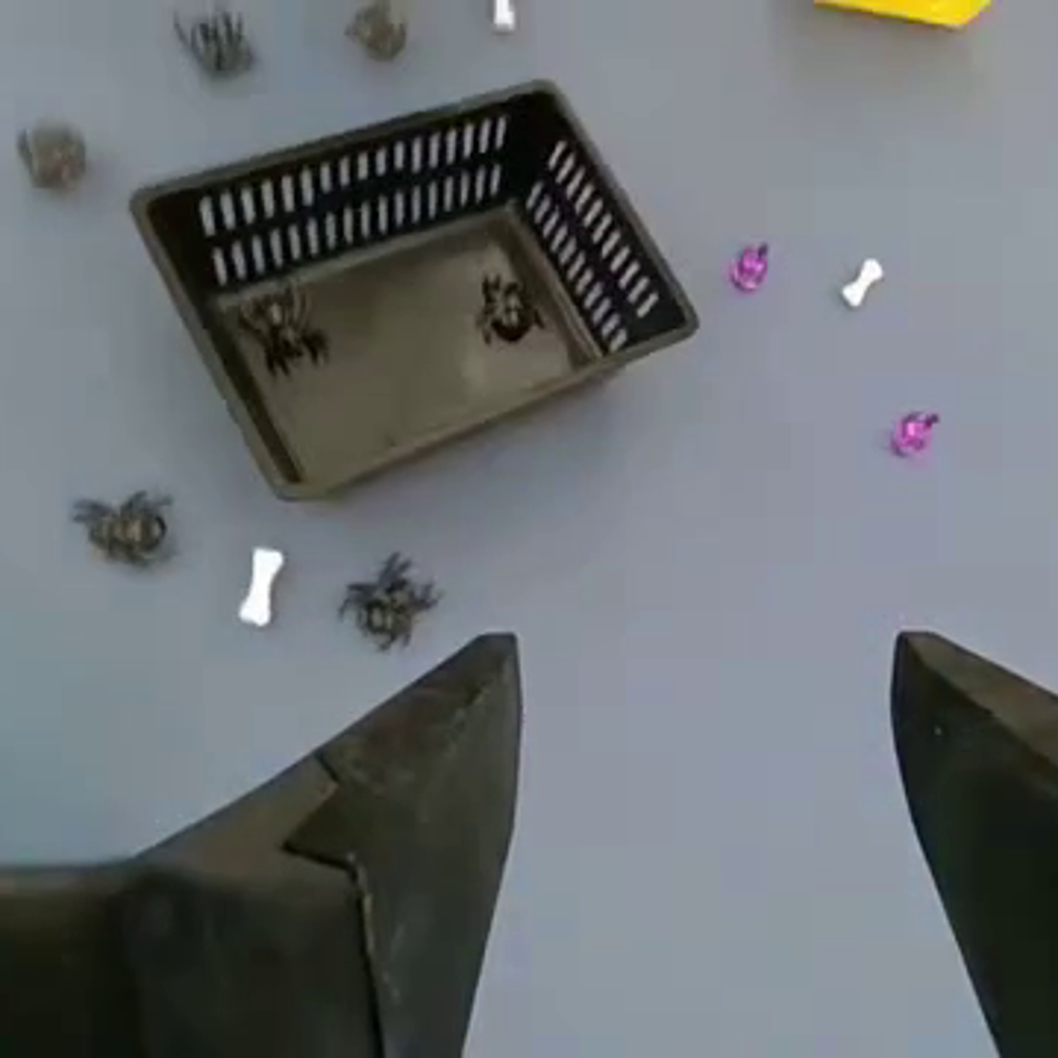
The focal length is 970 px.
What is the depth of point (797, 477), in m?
0.391
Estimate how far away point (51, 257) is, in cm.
33.2
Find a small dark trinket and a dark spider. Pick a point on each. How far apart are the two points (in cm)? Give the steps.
Small dark trinket: at (386, 601), depth ~ 32.7 cm
Dark spider: at (504, 318), depth ~ 37.1 cm
Difference in the image plane ~ 11.1 cm
Depth difference = 37.1 - 32.7 = 4.4 cm
Total distance = sqrt(difference in the image plane**2 + depth difference**2) = sqrt(11.1**2 + 4.4**2) = 11.9 cm
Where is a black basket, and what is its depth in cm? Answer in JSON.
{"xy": [459, 189], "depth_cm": 36.4}
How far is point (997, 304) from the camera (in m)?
0.451
